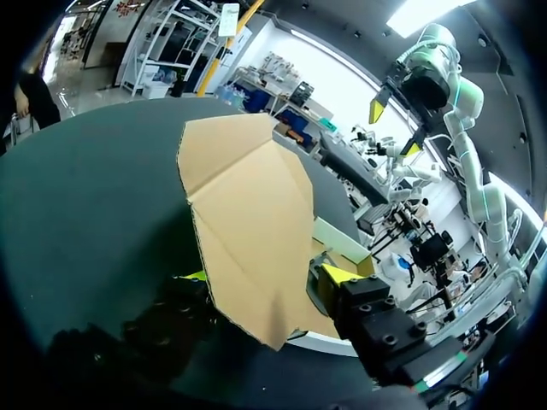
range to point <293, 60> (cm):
373.9
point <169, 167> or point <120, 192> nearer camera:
point <120, 192>
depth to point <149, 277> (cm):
12.2
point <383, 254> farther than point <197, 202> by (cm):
235.2
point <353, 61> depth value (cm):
317.8
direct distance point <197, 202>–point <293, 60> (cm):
525.4
